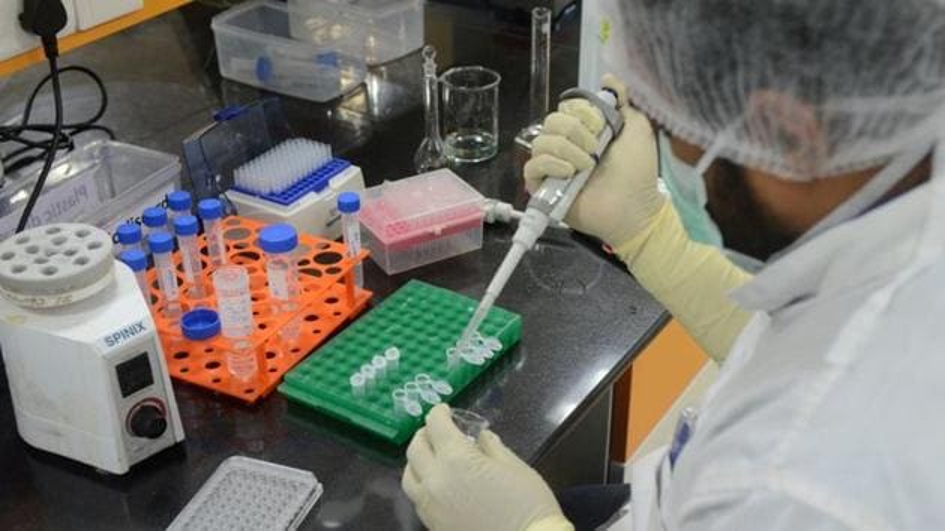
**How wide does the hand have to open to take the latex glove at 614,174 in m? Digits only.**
0.12

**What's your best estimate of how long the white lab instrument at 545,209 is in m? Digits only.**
0.25

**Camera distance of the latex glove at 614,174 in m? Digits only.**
1.47

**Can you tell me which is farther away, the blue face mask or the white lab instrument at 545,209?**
white lab instrument

